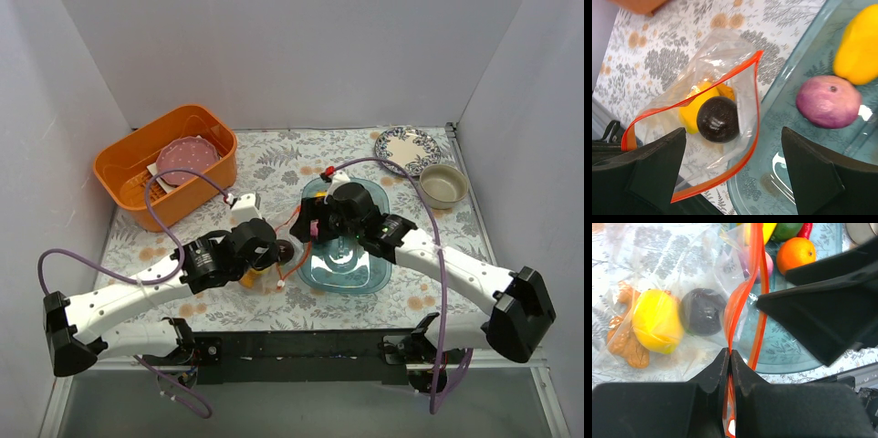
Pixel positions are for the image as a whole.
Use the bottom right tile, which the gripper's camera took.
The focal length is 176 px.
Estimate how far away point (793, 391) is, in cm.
3.2
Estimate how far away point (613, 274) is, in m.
0.270
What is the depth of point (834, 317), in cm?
12.5
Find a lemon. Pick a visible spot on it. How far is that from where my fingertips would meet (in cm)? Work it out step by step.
Where the fingertips would meet: at (729, 353), depth ≈ 14.9 cm
Lemon: at (656, 321), depth ≈ 22.5 cm
Forward = object depth - fingertip depth = 22.5 - 14.9 = 7.6 cm
Right of the fingertips ≈ -9.5 cm
Down from the fingertips ≈ -3.1 cm
Total distance = √(forward² + right² + down²) = √(7.6² + (-9.5)² + (-3.1)²) = 12.6 cm
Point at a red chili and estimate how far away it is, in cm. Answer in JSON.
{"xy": [806, 229], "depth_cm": 37.1}
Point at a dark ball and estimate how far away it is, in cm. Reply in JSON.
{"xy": [701, 311], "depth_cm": 25.2}
